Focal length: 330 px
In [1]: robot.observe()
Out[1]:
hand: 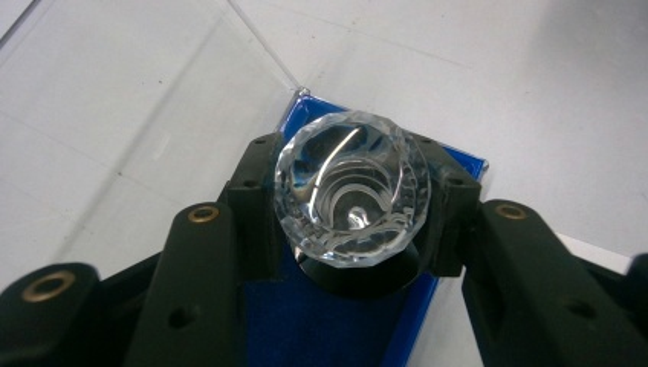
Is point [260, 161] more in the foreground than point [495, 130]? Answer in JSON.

{"estimate": true}

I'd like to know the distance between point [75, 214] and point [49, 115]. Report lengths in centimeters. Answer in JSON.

{"estimate_cm": 6.3}

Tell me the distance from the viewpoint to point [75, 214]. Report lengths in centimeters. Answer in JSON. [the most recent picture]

{"estimate_cm": 16.1}

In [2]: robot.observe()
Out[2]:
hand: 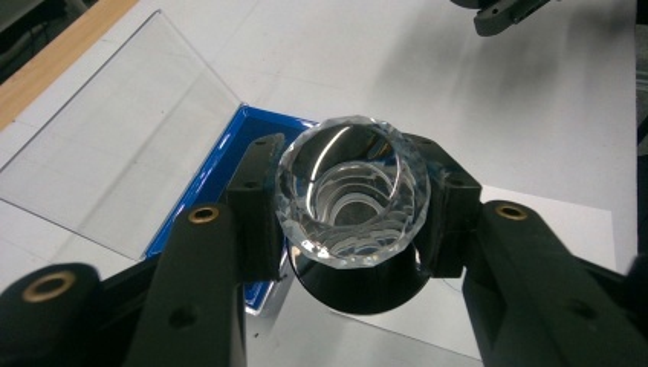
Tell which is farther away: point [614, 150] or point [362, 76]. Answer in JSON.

{"estimate": "point [362, 76]"}

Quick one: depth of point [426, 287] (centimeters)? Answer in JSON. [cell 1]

{"estimate_cm": 12.0}

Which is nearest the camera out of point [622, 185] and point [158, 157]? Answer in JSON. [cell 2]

{"estimate": "point [622, 185]"}

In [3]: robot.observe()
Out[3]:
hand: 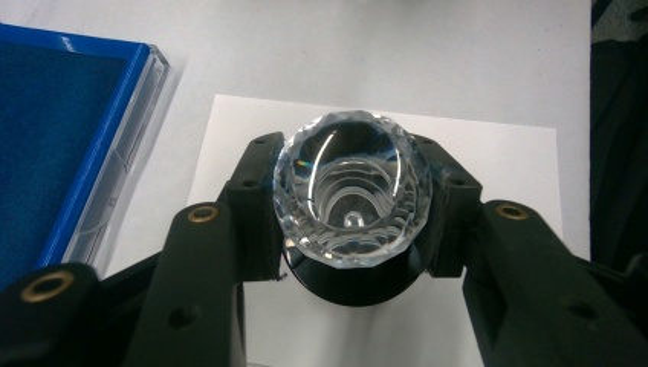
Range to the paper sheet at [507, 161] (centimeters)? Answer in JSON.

{"estimate_cm": 13.3}

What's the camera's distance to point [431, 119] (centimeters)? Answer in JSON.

{"estimate_cm": 14.1}

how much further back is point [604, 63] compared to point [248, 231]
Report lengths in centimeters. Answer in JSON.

{"estimate_cm": 13.2}

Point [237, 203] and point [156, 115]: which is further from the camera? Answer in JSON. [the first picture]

{"estimate": "point [156, 115]"}

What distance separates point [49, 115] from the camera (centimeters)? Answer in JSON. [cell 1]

{"estimate_cm": 18.0}

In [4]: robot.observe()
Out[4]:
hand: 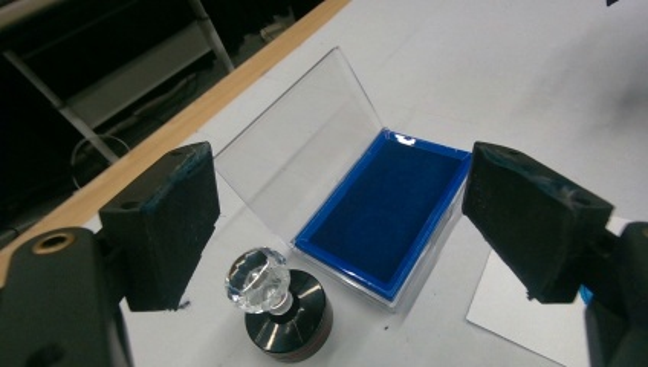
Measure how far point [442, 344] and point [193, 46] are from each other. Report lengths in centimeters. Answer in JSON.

{"estimate_cm": 184.8}

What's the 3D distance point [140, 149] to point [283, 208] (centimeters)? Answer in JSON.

{"estimate_cm": 30.0}

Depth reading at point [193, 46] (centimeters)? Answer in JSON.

{"estimate_cm": 168.7}

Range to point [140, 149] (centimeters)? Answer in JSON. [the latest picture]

{"estimate_cm": 44.3}

